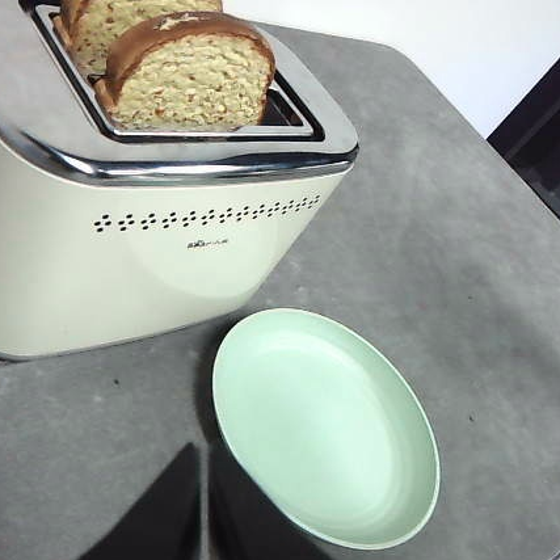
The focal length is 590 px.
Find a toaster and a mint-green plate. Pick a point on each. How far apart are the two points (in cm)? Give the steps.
Toaster: at (74, 232), depth ≈ 30.0 cm
Mint-green plate: at (321, 420), depth ≈ 48.7 cm
Gap across the image ≈ 20.6 cm
Depth gap = 48.7 - 30.0 = 18.7 cm
Total distance = √(gap across the image² + depth gap²) = √(20.6² + 18.7²) = 27.8 cm
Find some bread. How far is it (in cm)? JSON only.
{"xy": [182, 71], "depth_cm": 30.6}
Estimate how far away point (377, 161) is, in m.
0.826
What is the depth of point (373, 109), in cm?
92.9
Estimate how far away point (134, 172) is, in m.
0.283
